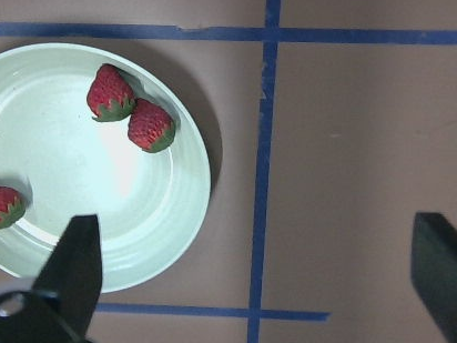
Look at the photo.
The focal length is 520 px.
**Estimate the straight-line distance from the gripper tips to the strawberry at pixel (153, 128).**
19.1 centimeters.

